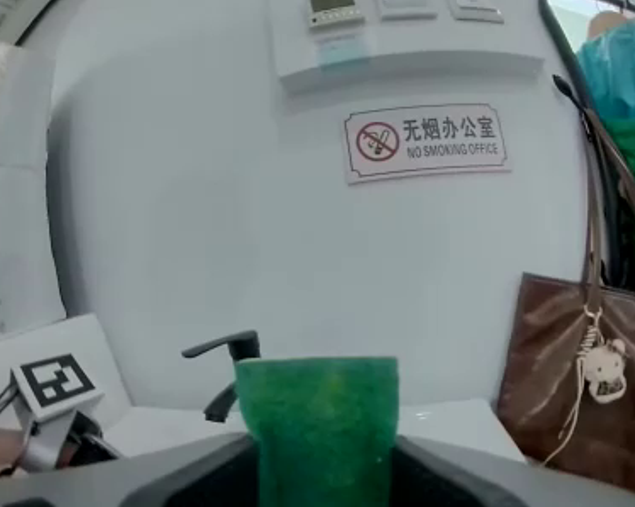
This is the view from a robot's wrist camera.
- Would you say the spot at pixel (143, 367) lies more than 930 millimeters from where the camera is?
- no
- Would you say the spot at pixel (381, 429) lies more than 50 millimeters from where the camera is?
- yes
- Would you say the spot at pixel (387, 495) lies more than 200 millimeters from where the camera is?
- no
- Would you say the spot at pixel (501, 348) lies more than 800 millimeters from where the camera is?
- no
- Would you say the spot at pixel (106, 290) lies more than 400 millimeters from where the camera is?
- yes
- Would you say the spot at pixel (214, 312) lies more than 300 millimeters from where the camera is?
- yes
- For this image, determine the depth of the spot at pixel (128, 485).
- 39 millimeters
